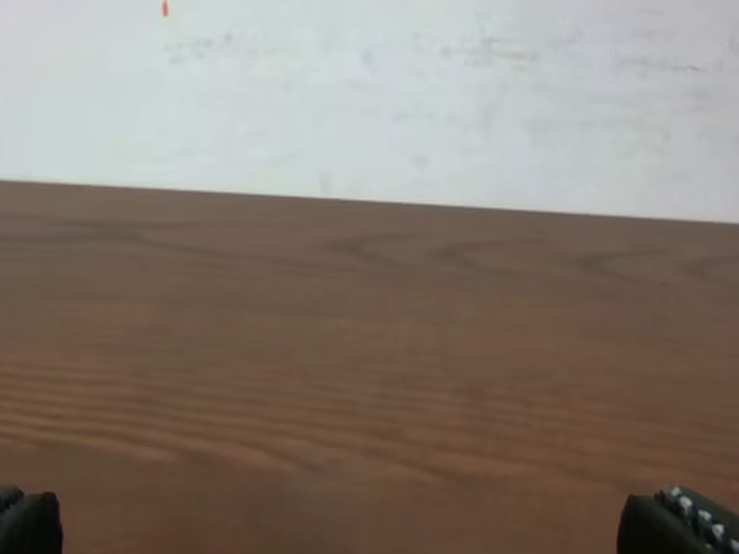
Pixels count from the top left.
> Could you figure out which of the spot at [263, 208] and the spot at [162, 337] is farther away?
The spot at [263, 208]
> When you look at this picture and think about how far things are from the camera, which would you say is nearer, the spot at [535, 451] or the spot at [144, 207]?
The spot at [535, 451]
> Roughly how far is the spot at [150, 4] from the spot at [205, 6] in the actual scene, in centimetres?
Around 5 cm
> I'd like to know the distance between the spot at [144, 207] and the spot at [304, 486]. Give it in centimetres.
Around 37 cm
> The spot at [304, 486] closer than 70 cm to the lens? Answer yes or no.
Yes
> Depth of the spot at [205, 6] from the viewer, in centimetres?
Around 54 cm
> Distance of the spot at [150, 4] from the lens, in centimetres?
Around 54 cm
